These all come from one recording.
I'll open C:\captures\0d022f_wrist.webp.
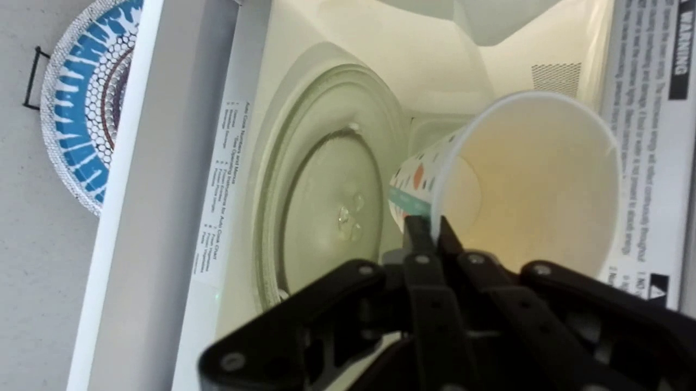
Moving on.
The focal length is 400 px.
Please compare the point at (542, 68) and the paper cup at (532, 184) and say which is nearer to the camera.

The paper cup at (532, 184).

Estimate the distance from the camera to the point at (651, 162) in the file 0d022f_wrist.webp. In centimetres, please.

16.3 centimeters.

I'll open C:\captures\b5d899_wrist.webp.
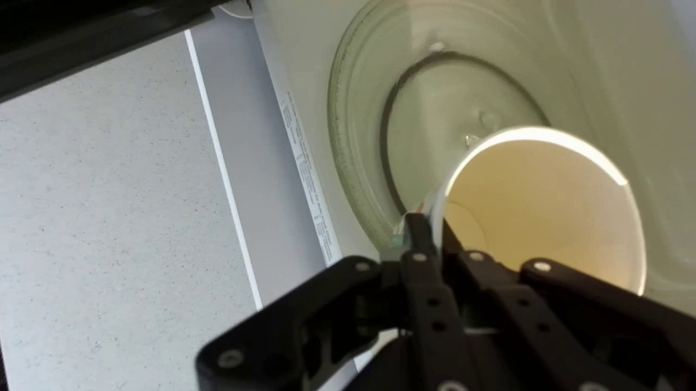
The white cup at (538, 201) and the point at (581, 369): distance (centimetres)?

14.1 centimeters.

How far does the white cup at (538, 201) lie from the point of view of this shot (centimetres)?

20.1 centimeters.

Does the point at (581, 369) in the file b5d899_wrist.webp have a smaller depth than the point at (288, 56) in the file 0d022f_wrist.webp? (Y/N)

Y.

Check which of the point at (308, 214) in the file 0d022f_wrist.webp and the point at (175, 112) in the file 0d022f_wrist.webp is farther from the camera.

The point at (308, 214) in the file 0d022f_wrist.webp.

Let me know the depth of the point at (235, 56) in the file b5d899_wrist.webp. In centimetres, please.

29.9 centimeters.

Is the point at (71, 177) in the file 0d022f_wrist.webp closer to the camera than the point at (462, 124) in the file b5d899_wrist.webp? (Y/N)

N.

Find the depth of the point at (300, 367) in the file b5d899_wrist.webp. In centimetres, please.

8.8 centimeters.

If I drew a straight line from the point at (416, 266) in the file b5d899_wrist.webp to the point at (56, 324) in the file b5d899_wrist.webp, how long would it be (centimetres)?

73.2 centimeters.

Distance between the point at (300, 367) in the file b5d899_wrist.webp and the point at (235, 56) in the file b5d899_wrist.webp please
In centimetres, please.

26.7 centimeters.

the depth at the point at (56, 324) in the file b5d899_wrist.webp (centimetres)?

63.6 centimeters.

